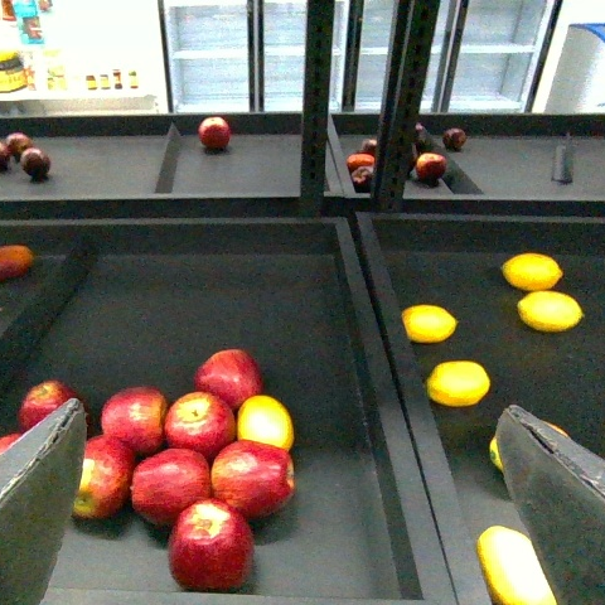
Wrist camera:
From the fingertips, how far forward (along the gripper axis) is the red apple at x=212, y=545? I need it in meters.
approx. 0.197 m
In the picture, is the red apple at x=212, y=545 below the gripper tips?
yes
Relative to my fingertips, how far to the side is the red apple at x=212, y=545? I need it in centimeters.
left: 4.2 cm
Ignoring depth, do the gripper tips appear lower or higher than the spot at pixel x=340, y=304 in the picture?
lower
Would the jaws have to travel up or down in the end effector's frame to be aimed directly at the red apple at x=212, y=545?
down
